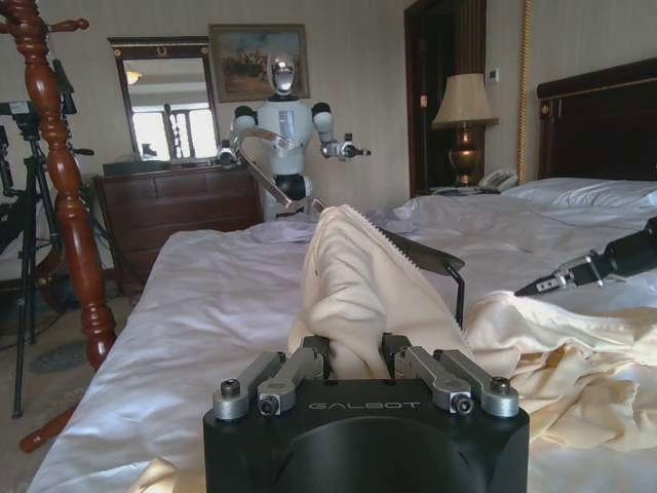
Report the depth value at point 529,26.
About 236.5 centimeters
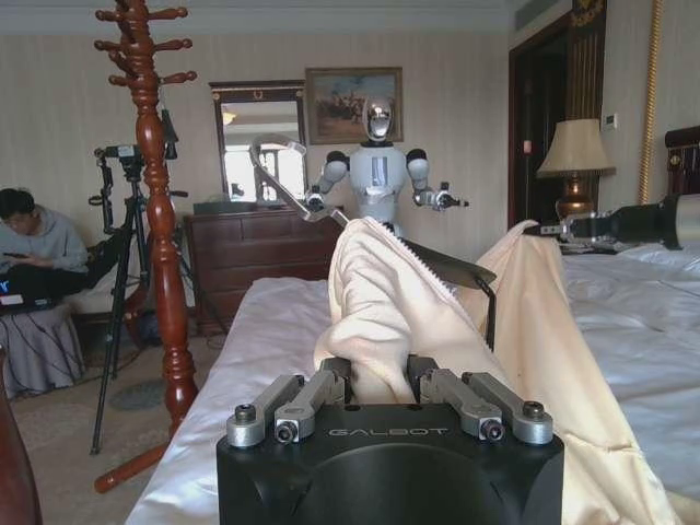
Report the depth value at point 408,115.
About 367.5 centimeters
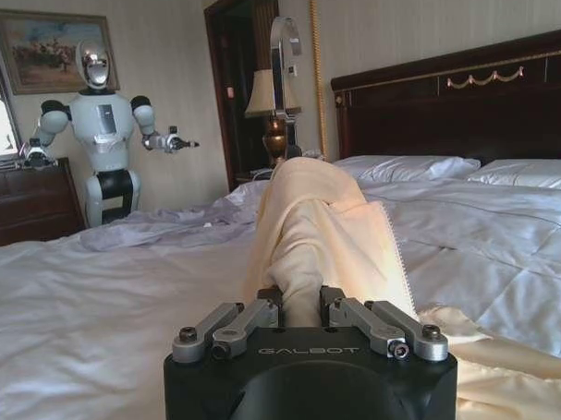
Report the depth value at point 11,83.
About 277.5 centimeters
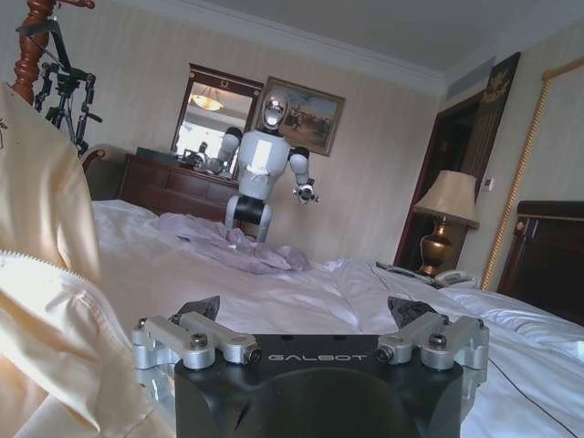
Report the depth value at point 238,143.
About 207.6 centimeters
